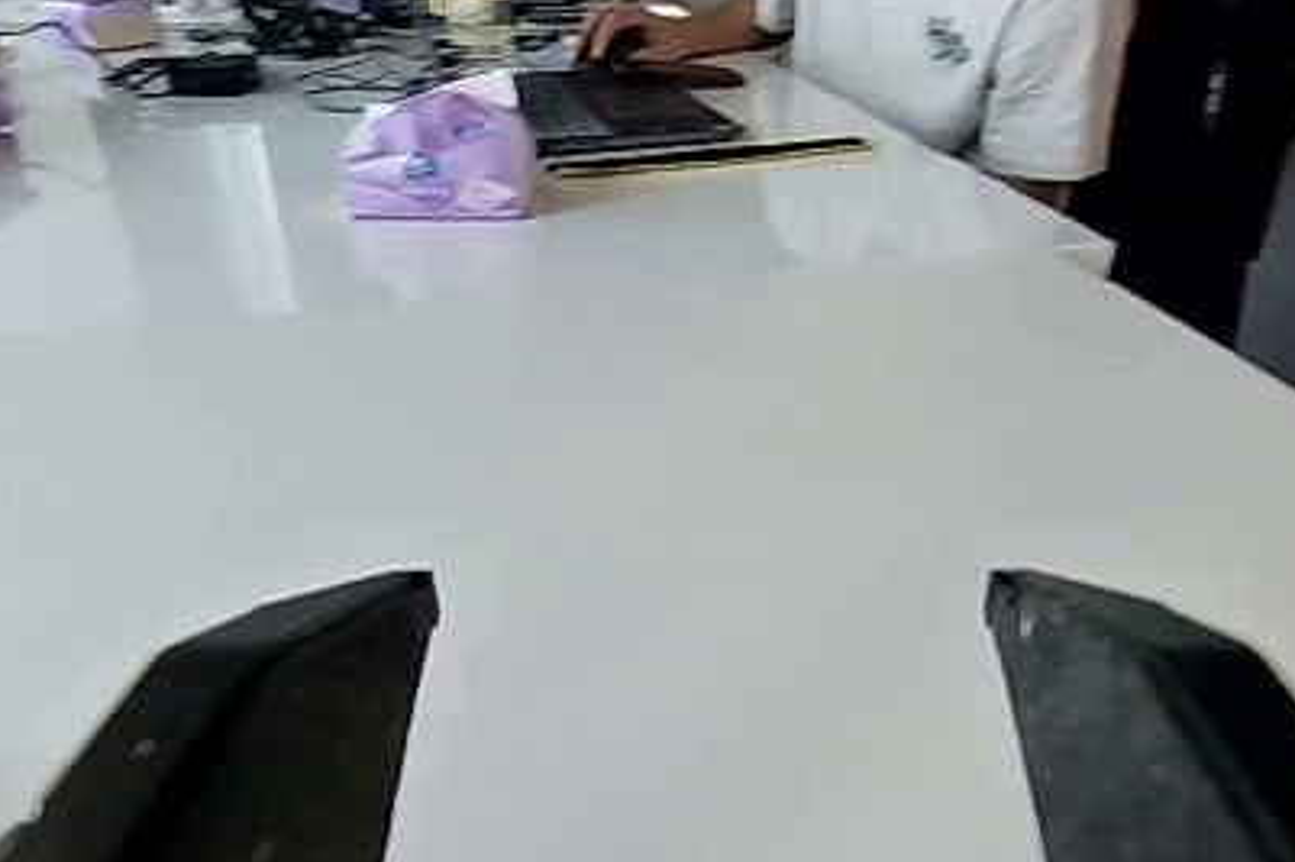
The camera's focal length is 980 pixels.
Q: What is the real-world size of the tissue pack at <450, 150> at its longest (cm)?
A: 11.8
